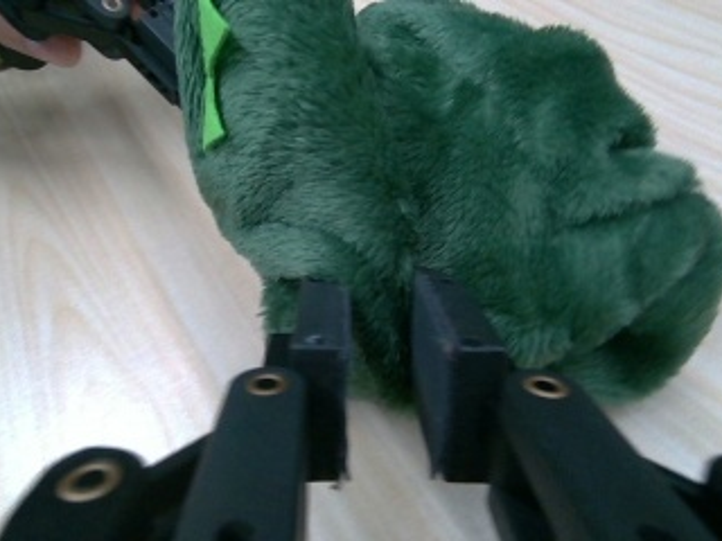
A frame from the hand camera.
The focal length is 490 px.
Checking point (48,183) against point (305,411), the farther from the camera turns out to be point (48,183).
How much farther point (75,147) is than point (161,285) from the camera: 5.1 cm.
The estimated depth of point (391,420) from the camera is 15.0 cm.
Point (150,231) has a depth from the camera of 19.9 cm.
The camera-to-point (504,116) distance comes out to 12.3 cm.
